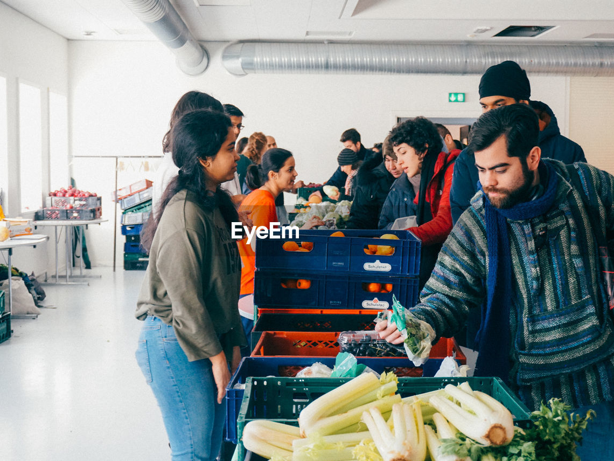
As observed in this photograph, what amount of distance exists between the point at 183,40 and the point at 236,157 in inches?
221

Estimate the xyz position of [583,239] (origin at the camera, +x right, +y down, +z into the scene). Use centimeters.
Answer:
(74, 2, 158)

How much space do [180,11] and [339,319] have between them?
583cm

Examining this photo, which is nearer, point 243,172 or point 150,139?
point 243,172

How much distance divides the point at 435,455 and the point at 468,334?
133 cm

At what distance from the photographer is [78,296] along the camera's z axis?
661 cm

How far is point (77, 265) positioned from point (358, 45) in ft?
16.7

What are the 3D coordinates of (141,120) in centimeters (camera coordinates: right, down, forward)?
(-241, -160, 870)

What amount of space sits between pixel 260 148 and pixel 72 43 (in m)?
4.96

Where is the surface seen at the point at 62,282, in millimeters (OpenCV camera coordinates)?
(-3030, 642, 7419)

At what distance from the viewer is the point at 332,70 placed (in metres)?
8.11

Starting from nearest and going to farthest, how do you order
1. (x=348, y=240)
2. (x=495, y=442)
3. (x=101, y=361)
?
1. (x=495, y=442)
2. (x=348, y=240)
3. (x=101, y=361)

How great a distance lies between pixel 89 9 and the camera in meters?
6.97

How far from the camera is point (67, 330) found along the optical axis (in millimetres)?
5229

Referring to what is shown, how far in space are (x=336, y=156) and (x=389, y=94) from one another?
123 cm

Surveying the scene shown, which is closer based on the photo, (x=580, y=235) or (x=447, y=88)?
(x=580, y=235)

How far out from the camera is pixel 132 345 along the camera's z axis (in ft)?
15.8

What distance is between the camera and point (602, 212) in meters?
1.63

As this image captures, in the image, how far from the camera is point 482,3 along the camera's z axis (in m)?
6.88

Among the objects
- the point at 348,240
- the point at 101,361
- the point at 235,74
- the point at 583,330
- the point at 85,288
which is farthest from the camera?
the point at 235,74

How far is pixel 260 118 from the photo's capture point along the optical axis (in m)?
8.84

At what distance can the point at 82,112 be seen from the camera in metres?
8.71
